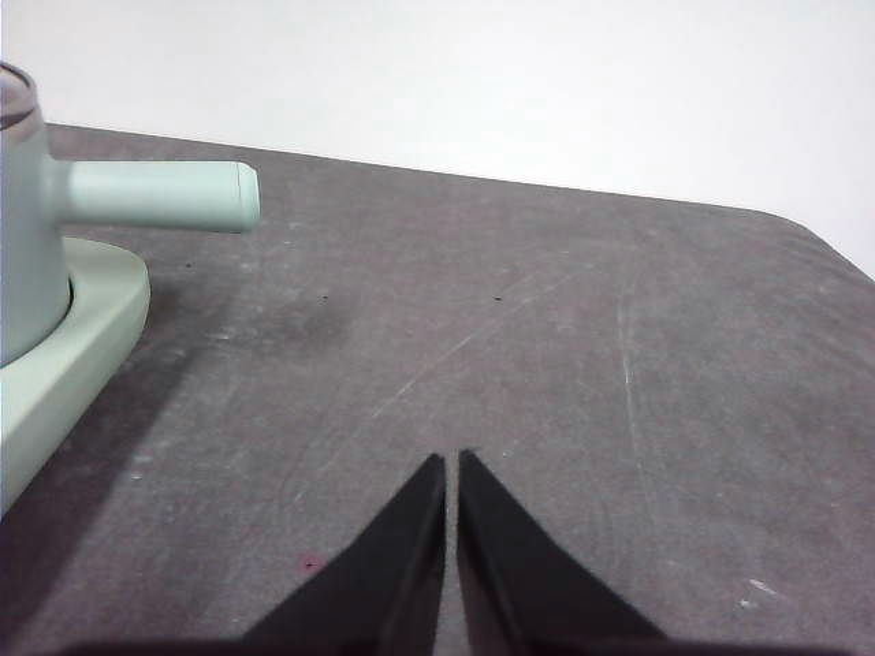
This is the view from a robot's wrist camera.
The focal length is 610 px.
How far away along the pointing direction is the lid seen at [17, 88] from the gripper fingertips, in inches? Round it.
6
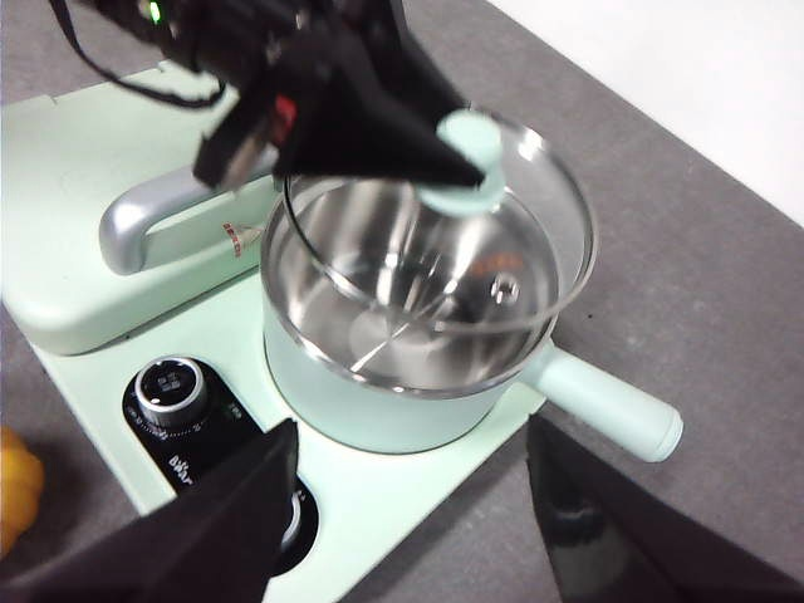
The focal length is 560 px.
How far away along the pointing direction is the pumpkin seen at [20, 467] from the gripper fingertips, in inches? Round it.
5
